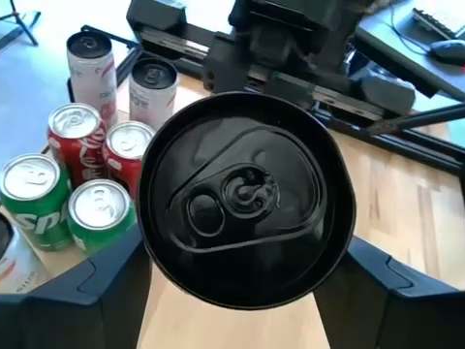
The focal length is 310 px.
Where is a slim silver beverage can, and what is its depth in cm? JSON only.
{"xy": [89, 45], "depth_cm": 37.9}
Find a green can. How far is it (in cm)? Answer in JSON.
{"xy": [34, 182], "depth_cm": 29.9}
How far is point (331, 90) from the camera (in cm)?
20.4
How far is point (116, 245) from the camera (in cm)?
8.2
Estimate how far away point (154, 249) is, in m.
0.076
